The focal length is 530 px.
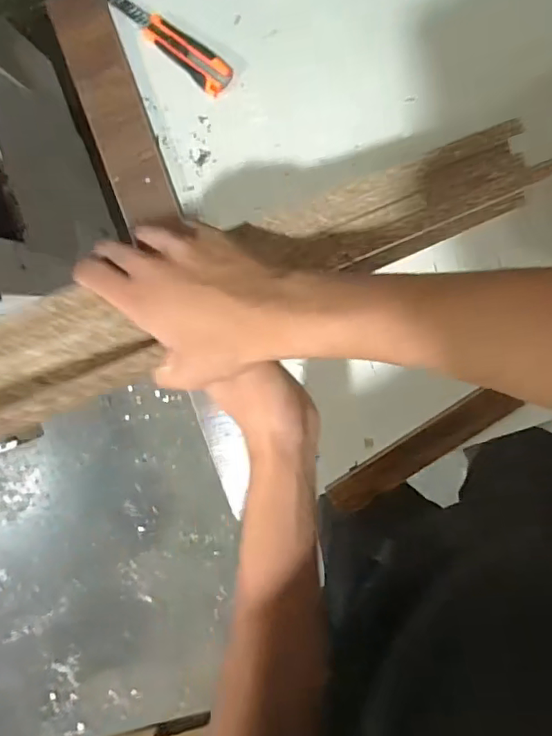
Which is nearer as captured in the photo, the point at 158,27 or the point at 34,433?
the point at 158,27

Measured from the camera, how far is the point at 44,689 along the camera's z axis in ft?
5.33

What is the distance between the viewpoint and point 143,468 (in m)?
1.52

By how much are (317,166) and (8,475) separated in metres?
1.38

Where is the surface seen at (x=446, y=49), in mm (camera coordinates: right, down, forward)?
(199, -373, 610)

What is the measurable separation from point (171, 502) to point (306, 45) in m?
1.21

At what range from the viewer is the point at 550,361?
0.897ft

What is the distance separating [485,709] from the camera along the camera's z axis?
0.32 metres

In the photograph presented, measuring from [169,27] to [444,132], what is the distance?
0.37m

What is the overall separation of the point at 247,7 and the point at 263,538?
0.62 meters

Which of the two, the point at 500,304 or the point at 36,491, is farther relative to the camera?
the point at 36,491

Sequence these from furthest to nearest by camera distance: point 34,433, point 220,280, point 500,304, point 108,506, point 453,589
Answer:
point 108,506
point 34,433
point 453,589
point 220,280
point 500,304

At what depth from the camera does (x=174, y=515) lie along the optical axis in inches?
59.45

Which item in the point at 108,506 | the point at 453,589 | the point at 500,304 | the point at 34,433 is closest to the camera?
the point at 500,304

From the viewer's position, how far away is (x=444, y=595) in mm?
435

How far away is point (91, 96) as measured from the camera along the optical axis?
65.1cm

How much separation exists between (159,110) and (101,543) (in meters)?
1.29

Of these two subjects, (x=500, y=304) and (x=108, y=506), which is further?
(x=108, y=506)

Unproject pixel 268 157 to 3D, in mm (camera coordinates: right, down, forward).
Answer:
(-10, -267, 662)

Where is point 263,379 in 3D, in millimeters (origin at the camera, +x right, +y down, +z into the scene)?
(-9, 8, 393)

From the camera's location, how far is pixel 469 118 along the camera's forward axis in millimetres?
636

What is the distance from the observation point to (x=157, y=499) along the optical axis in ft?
4.97

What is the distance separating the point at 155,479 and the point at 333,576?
95.7 centimetres
